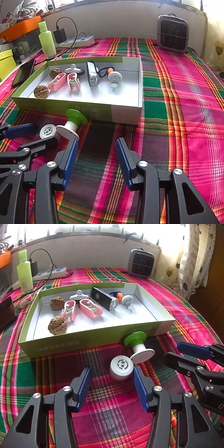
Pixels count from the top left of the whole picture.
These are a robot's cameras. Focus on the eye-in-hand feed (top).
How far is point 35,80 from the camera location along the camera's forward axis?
23.9cm

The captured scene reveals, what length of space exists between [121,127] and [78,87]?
11.9cm

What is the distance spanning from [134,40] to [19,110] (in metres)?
0.48

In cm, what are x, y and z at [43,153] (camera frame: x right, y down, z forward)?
(-7.9, 4.9, 11.7)

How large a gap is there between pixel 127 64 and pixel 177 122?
0.16m

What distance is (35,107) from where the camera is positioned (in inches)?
7.22

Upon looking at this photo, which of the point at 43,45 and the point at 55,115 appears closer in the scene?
the point at 55,115

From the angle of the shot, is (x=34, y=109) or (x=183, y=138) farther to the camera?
(x=34, y=109)

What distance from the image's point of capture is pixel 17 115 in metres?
0.19

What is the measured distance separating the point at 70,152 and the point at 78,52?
0.39 meters

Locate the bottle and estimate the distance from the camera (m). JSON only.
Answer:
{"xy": [48, 131], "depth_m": 0.144}

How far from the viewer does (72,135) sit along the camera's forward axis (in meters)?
0.14

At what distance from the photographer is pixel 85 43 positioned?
41.7cm

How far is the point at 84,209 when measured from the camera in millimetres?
95

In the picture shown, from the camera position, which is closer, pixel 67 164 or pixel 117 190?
pixel 67 164

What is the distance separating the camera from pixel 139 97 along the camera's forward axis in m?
0.18

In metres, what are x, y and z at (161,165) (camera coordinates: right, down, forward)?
(0.061, 0.063, 0.125)

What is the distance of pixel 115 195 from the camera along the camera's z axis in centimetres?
10.7
